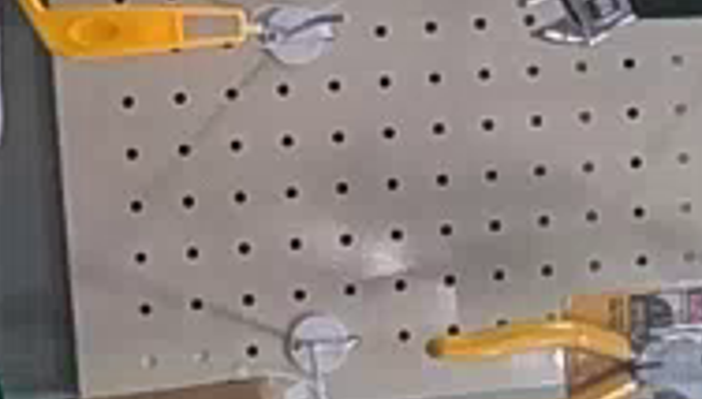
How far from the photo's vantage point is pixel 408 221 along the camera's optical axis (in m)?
0.468

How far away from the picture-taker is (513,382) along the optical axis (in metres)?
0.492

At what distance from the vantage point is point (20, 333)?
0.466 meters

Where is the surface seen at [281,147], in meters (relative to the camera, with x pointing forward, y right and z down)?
(0.450, -0.040, -0.029)

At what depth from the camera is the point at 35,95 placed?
455mm

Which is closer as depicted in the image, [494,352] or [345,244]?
[494,352]

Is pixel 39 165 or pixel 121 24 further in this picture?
pixel 39 165

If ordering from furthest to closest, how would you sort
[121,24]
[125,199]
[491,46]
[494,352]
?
[491,46]
[125,199]
[494,352]
[121,24]

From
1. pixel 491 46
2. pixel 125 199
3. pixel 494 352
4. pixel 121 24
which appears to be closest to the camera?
pixel 121 24

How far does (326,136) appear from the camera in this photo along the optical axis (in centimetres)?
45.5

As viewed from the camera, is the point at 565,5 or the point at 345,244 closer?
the point at 565,5

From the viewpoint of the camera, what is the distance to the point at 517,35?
0.473m

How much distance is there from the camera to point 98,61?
42.7 centimetres

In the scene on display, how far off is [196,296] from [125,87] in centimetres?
12.3

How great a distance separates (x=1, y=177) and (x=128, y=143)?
89 mm

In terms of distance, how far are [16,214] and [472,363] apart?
0.279 m

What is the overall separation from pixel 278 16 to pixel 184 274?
15.2cm

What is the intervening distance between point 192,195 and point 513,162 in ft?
0.601

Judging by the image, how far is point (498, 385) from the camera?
0.490 meters

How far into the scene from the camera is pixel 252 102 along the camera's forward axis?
0.445 metres

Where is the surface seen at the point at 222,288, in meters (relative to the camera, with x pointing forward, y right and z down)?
(0.449, -0.073, 0.050)

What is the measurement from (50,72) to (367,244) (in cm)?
21.0

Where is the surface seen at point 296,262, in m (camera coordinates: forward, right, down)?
(0.456, -0.032, 0.035)
